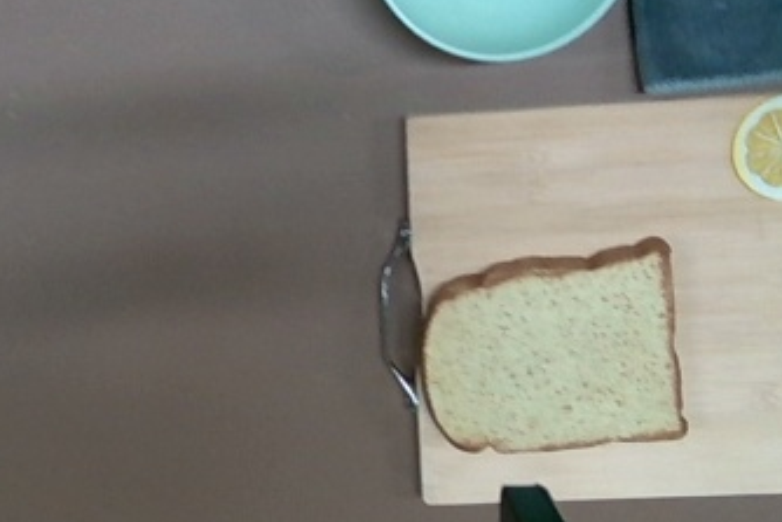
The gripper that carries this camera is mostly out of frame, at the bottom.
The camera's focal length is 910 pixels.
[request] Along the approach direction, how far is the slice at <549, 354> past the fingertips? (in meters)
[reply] Approx. 0.339 meters.
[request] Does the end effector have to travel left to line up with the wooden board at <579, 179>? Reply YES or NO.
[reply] NO
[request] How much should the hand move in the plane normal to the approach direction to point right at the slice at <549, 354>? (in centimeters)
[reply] Shift 15.7 centimeters to the right and 8.3 centimeters down.
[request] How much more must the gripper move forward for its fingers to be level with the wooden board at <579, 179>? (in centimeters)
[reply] 34.0 centimeters in the pointing direction.
